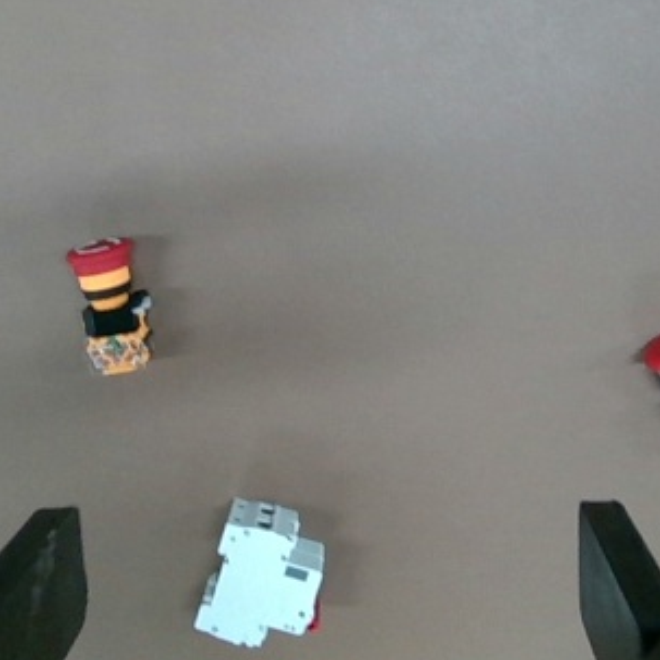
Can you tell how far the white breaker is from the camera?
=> 52 centimetres
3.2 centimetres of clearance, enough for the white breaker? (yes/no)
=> no
